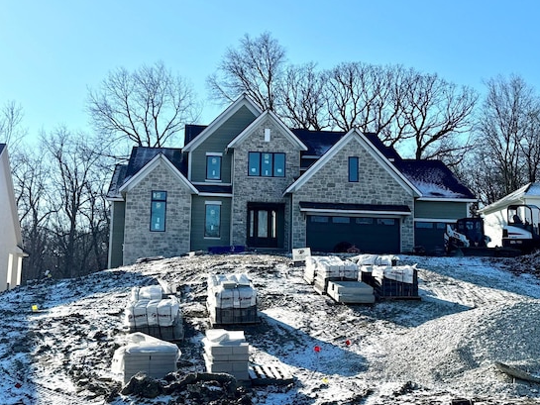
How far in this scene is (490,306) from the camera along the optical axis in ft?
40.7

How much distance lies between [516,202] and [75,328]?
90.6 ft

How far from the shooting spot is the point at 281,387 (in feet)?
31.3

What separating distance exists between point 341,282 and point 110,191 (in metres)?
15.9

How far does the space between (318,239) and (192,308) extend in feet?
40.0

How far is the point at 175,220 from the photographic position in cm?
2610

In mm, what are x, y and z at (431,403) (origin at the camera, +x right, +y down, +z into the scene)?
(2012, 2507, 7987)

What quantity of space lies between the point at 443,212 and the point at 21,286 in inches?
717

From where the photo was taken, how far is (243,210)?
1057 inches

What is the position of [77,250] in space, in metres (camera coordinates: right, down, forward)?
(-14.07, 3.48, 45.97)

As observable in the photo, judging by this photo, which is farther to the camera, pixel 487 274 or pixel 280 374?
pixel 487 274

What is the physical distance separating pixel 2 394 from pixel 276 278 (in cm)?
931

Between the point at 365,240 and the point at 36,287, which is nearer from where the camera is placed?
the point at 36,287

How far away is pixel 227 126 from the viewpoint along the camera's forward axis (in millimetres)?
28070

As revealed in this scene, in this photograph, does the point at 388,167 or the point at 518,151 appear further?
the point at 518,151

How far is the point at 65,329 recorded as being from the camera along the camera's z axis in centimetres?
1287

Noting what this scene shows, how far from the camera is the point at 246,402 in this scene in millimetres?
8539

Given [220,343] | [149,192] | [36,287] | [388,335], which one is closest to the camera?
[220,343]

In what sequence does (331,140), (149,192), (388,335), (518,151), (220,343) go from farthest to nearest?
(518,151)
(331,140)
(149,192)
(388,335)
(220,343)

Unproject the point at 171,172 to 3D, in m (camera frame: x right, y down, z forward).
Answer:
(-4.08, -1.24, 26.19)

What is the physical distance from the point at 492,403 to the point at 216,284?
292 inches

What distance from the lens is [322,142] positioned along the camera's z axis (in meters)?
30.9

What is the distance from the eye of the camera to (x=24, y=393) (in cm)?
920
